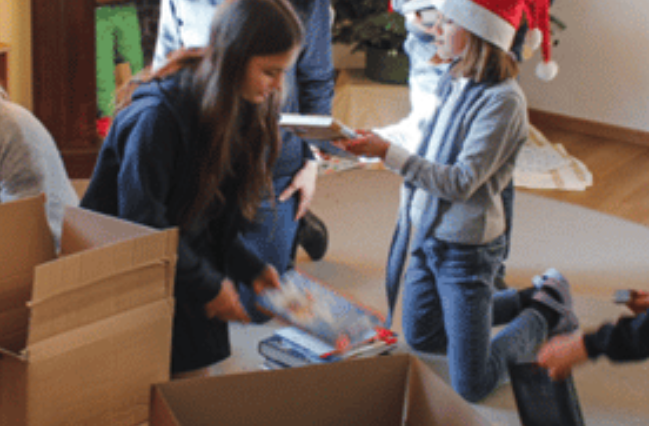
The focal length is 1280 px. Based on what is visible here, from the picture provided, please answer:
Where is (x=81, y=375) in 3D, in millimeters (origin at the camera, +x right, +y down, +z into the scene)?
(-440, 293, 2290)

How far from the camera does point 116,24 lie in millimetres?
4446

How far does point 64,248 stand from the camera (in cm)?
252

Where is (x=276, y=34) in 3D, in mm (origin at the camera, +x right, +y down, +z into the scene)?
(-92, -341, 2426)

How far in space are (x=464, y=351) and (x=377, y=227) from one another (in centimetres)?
117

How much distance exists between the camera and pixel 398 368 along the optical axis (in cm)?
253

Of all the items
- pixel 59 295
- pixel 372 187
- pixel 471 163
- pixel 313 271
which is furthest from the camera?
pixel 372 187

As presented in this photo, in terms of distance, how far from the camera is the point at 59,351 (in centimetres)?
222

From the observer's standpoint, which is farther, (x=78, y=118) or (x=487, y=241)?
(x=78, y=118)

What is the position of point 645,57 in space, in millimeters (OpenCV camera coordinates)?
(1311, -637, 5296)

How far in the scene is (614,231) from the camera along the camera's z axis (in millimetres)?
4411

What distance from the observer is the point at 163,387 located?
7.68 ft

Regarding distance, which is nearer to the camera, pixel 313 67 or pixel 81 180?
pixel 313 67

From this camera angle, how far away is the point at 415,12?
152 inches

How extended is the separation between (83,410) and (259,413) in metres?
0.34

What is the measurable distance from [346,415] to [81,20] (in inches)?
89.3

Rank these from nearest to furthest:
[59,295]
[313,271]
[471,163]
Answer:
1. [59,295]
2. [471,163]
3. [313,271]

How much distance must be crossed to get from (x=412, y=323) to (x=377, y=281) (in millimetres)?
464

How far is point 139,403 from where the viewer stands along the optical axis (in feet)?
8.09

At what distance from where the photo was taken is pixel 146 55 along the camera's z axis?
4.60 meters

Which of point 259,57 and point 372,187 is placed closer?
point 259,57

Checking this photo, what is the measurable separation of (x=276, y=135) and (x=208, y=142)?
0.50 ft

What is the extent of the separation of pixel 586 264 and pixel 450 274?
1.11m
